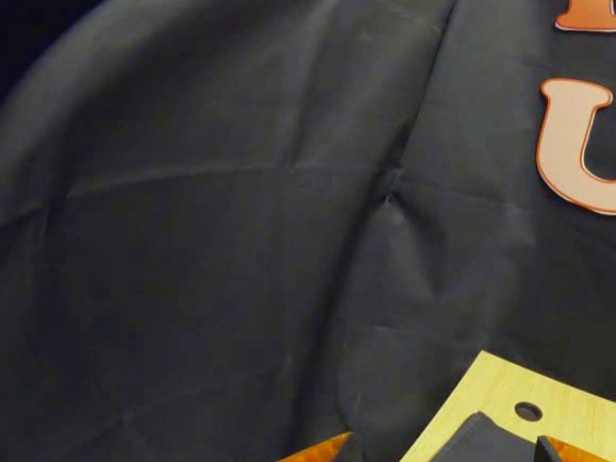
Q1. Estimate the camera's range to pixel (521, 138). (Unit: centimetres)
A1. approx. 58.5 cm

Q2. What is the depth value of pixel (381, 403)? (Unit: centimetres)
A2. approx. 78.3 cm

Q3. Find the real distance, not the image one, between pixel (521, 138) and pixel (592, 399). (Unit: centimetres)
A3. approx. 66.3 cm

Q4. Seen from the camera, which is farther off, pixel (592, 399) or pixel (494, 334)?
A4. pixel (494, 334)

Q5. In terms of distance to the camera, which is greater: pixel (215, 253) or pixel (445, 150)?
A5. pixel (445, 150)

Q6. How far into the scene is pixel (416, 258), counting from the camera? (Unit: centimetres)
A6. approx. 74.9 cm

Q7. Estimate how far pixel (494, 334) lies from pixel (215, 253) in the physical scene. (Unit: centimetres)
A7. approx. 65.1 cm

